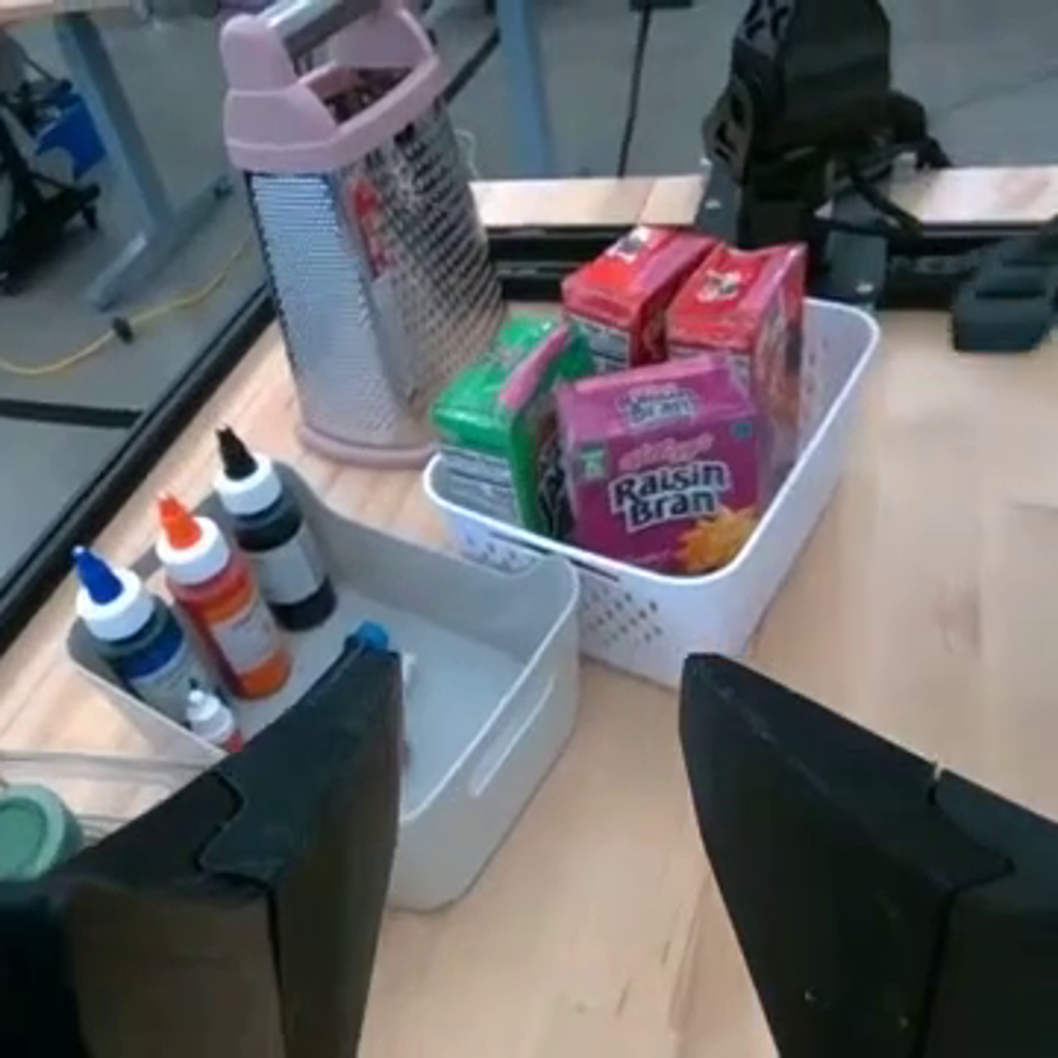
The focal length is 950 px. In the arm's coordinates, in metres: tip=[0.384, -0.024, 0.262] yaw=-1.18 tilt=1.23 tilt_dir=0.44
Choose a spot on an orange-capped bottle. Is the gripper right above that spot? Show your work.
Orange-capped bottle: at (207, 571)
Where the gripper would land: below the image
Error right in the image: about -0.147 m
Error up in the image: about 0.232 m
Image right, in the arm's axes = (cos(yaw), sin(yaw)) = (cos(-1.18), sin(-1.18)) = (0.381, -0.925)
Image up, in the arm's axes = (-sin(yaw), cos(yaw)) = (0.925, 0.381)
Move = error right * image right + error up * image up = -0.147 * (0.381, -0.925) + 0.232 * (0.925, 0.381) = (0.159, 0.224) m
New position = tip + move = (0.384, -0.024) + (0.159, 0.224) = (0.543, 0.200) m
Distance to move = sqrt(0.159^2 + 0.224^2) = 0.275 m
Lined up (within 0.02 m)? 0.275 >= 0.02, so no
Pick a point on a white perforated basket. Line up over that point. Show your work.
White perforated basket: at (659, 618)
Where the gripper would land: below the image
Error right in the image: about 0.040 m
Error up in the image: about 0.202 m
Image right, in the arm's axes = (cos(yaw), sin(yaw)) = (cos(-1.18), sin(-1.18)) = (0.381, -0.925)
Image up, in the arm's axes = (-sin(yaw), cos(yaw)) = (0.925, 0.381)
Move = error right * image right + error up * image up = 0.040 * (0.381, -0.925) + 0.202 * (0.925, 0.381) = (0.202, 0.040) m
New position = tip + move = (0.384, -0.024) + (0.202, 0.040) = (0.586, 0.016) m
Distance to move = sqrt(0.202^2 + 0.040^2) = 0.206 m
Lined up to begin with (within 0.02 m)? 0.206 >= 0.02, so no
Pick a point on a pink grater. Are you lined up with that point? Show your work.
Pink grater: at (339, 127)
Where the gripper would land: below the image
Error right in the image: about -0.079 m
Error up in the image: about 0.413 m
Image right, in the arm's axes = (cos(yaw), sin(yaw)) = (cos(-1.18), sin(-1.18)) = (0.381, -0.925)
Image up, in the arm's axes = (-sin(yaw), cos(yaw)) = (0.925, 0.381)
Move = error right * image right + error up * image up = -0.079 * (0.381, -0.925) + 0.413 * (0.925, 0.381) = (0.352, 0.230) m
New position = tip + move = (0.384, -0.024) + (0.352, 0.230) = (0.736, 0.206) m
Distance to move = sqrt(0.352^2 + 0.230^2) = 0.420 m
Lined up (within 0.02 m)? 0.420 >= 0.02, so no
